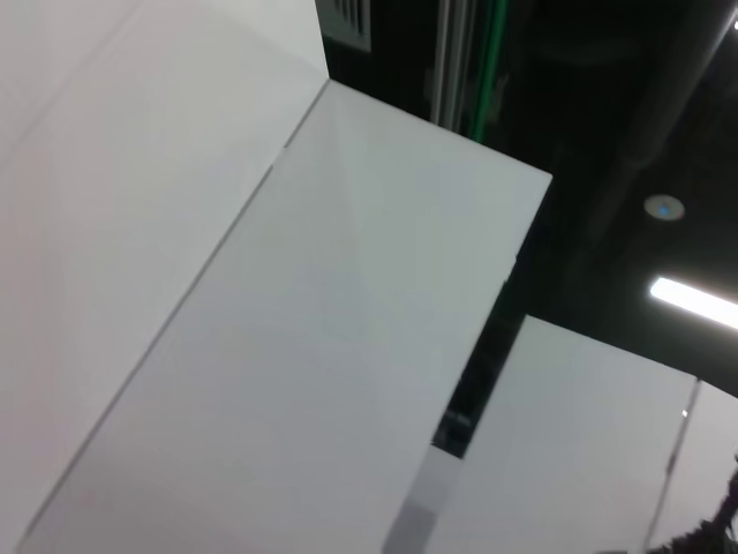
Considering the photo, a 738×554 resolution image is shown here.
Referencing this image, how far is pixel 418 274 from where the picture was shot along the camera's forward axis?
1014mm

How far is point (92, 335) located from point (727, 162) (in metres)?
2.94

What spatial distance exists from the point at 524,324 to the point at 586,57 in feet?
4.90

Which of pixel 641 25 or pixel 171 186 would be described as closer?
pixel 171 186

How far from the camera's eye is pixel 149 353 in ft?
3.05

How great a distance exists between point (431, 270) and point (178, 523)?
0.47m

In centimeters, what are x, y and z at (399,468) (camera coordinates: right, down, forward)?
(4.9, 24.1, 90.6)

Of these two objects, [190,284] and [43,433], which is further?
[190,284]

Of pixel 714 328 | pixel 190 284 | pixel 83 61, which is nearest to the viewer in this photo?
pixel 83 61

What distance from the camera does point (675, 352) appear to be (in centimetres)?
448.6

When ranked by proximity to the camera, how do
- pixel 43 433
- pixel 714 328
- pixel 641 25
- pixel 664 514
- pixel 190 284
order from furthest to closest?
pixel 714 328, pixel 641 25, pixel 664 514, pixel 190 284, pixel 43 433

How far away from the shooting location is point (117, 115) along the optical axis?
2.351 ft

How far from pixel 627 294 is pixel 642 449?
3.07 m

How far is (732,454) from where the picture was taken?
1.51m

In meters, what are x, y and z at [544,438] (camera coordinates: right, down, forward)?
(0.401, 0.343, 1.541)

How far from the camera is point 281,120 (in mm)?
1040

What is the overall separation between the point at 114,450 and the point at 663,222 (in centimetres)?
331.1

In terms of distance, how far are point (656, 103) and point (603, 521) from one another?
1.83 meters

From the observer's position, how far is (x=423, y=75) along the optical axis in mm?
3221

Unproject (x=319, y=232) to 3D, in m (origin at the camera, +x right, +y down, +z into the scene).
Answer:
(-0.060, -0.071, 1.026)

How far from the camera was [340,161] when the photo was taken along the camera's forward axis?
1.08m

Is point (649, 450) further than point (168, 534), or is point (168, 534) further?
point (649, 450)

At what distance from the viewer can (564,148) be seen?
3.31 meters
